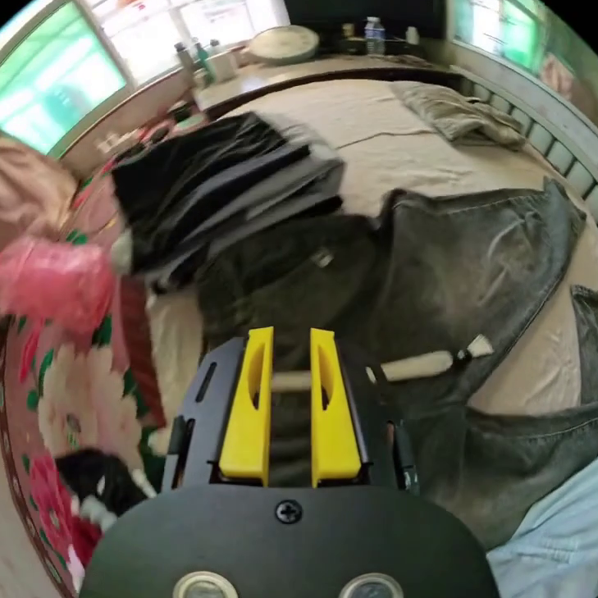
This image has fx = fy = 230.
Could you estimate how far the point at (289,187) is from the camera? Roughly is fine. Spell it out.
thirty-four centimetres
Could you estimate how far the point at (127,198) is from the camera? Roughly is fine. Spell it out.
thirty-six centimetres
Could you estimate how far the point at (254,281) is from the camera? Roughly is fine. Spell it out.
thirty-six centimetres
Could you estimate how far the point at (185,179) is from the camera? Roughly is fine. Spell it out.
thirty-seven centimetres
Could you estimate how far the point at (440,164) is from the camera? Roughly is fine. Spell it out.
forty-eight centimetres
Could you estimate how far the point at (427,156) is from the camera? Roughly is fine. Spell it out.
fifty centimetres
